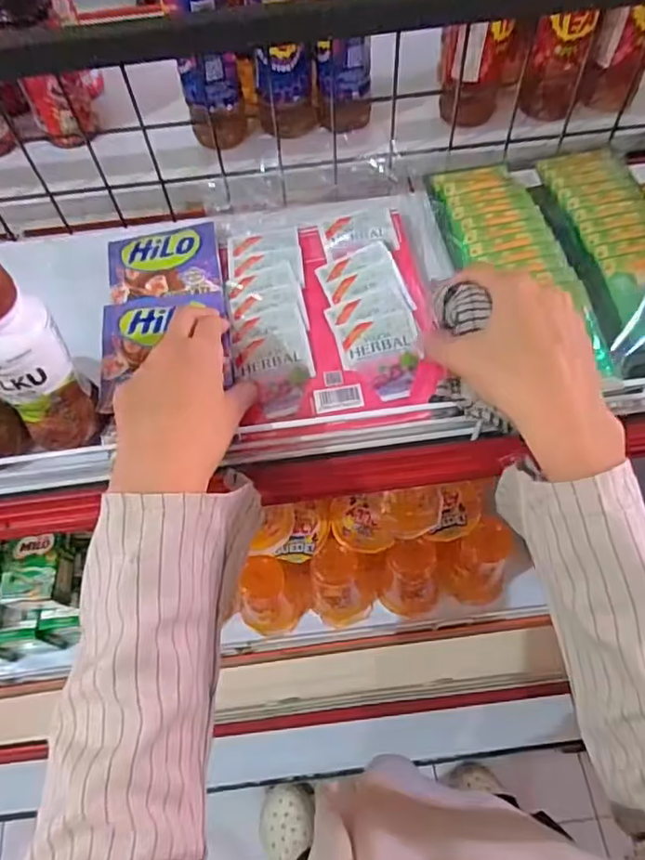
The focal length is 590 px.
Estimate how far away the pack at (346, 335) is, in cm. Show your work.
Edges: (321, 222), (346, 418)
Physical size ≈ 14.8 cm
Size in pixels = sqrt((346 - 321)^2 + (418 - 222)^2) = 198 px
Depth = focal length * physical size / size in pixels = 590 * 14.8 / 198 = 44.1 cm
